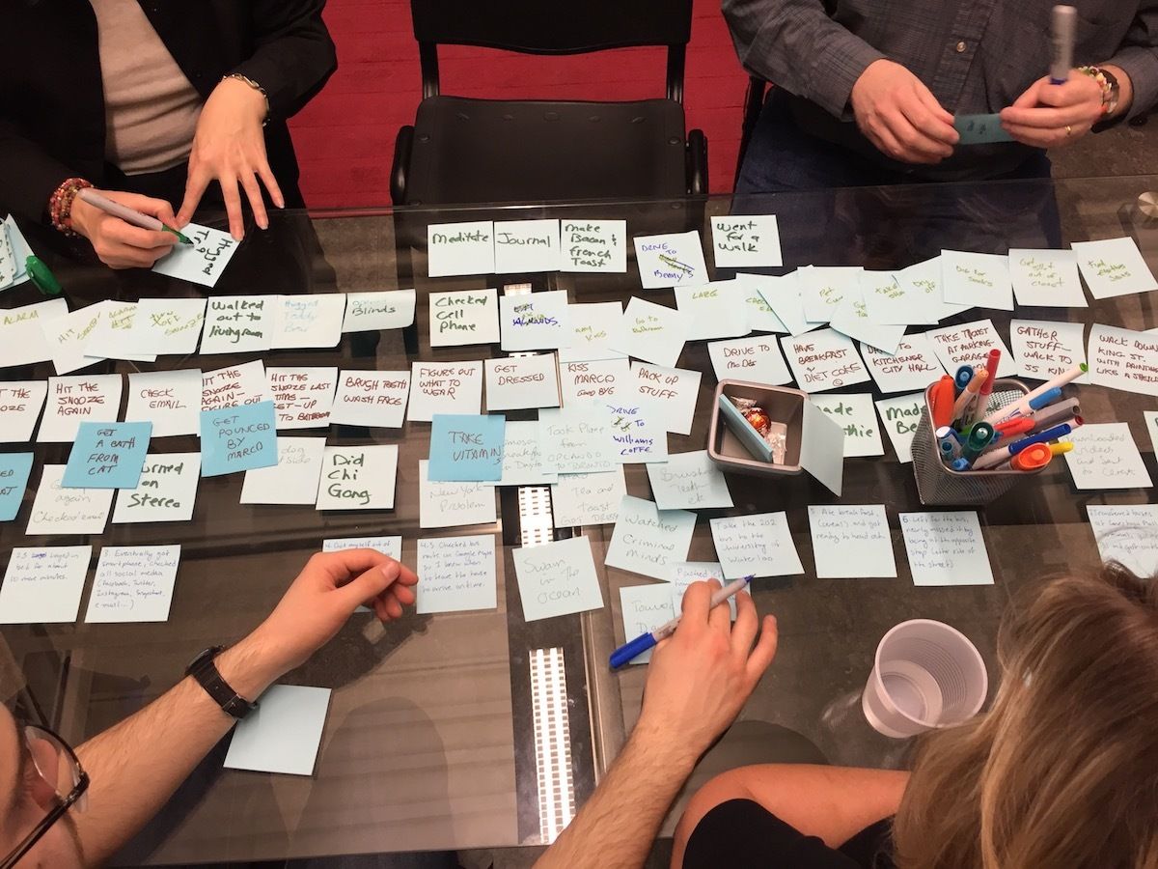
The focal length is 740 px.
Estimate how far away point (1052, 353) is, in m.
1.087
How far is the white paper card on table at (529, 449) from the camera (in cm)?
99.2
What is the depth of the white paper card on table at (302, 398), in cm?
103.8
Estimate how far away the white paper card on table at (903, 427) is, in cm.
102.9
